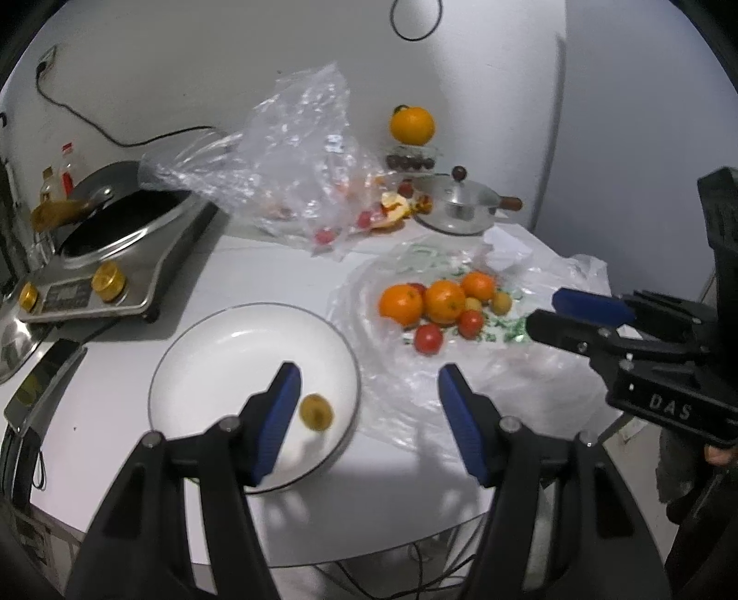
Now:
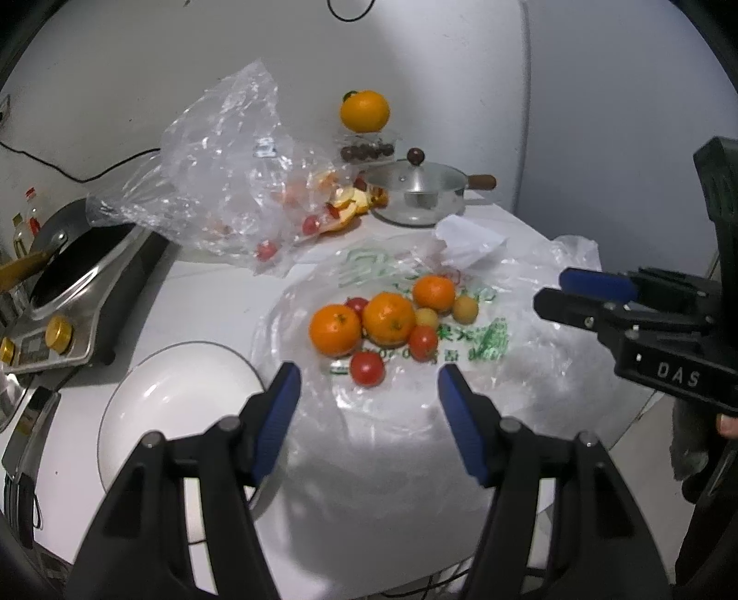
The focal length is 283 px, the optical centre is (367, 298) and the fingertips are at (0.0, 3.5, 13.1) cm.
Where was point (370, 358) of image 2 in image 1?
[432, 330]
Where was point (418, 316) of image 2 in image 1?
[467, 303]
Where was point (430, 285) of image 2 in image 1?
[476, 280]
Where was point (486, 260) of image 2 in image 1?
[517, 267]
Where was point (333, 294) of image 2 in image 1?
[394, 278]
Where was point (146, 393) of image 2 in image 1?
[220, 342]
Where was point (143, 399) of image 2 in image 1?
[213, 349]
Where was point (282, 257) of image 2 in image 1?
[339, 244]
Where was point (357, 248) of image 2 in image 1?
[418, 242]
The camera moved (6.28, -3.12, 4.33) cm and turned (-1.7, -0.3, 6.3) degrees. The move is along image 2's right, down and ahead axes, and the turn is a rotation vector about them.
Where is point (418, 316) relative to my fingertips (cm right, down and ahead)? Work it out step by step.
Match in image 1: (467, 303)
Lens distortion: too large to triangulate
Depth by eye ≈ 24.6 cm
Right of the camera = (x − centre x) × depth / focal length = (418 − 367) × 24.6 / 283 = 4.4 cm
Down from the camera = (y − centre y) × depth / focal length = (316 − 298) × 24.6 / 283 = 1.6 cm
From the fingertips = (right, down, depth) − fingertips = (4.4, 1.6, 24.6) − (0.0, 3.5, 13.1) = (4.4, -1.9, 11.5) cm
Would closing now pinch that exact spot? no
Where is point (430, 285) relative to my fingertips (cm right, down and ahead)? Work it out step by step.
Match in image 1: (476, 280)
Lens distortion: too large to triangulate
Depth by eye ≈ 25.4 cm
Right of the camera ≈ 5.8 cm
Down from the camera ≈ -1.1 cm
From the fingertips = (right, down, depth) − fingertips = (5.8, -1.1, 25.4) − (0.0, 3.5, 13.1) = (5.8, -4.6, 12.3) cm
Would closing now pinch that exact spot? no
